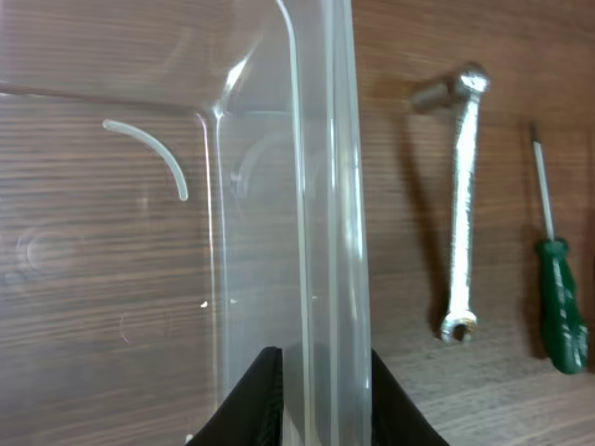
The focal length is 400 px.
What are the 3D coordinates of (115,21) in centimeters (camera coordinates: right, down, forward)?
(-6.6, -7.3, 15.0)

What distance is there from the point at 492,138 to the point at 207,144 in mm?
147

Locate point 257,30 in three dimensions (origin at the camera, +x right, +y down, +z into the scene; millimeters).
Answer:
(-16, -80, 167)

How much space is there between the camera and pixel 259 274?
16.5 centimetres

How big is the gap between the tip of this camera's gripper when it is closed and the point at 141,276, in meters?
0.085

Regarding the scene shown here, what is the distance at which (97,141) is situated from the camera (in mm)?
148

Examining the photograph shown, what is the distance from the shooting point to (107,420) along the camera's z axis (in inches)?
5.80

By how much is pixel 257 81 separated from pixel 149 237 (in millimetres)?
76

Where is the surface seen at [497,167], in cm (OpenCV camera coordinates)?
(10.7, -2.9, 20.7)

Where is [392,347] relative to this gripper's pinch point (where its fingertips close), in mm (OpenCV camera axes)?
(39, 24, 91)

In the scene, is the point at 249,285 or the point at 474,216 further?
the point at 474,216

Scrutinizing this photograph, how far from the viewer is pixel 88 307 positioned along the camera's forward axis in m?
0.146

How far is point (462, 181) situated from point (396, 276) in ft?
0.175

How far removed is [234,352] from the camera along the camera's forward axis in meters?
0.162

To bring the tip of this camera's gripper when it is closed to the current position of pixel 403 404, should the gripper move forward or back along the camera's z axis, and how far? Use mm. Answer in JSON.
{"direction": "back", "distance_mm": 31}

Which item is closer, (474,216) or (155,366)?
(155,366)

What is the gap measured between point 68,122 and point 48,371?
8.6 cm

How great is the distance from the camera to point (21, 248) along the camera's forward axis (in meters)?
0.140

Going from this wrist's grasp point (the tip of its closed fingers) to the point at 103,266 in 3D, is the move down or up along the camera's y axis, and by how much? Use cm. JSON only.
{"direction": "up", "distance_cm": 1.8}

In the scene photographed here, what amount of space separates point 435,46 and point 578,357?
17.5 cm

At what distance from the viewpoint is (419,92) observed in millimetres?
191

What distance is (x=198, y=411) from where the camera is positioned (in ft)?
0.517

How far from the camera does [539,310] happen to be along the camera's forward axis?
216 millimetres

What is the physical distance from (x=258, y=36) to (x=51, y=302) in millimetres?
127

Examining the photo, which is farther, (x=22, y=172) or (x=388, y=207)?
(x=388, y=207)
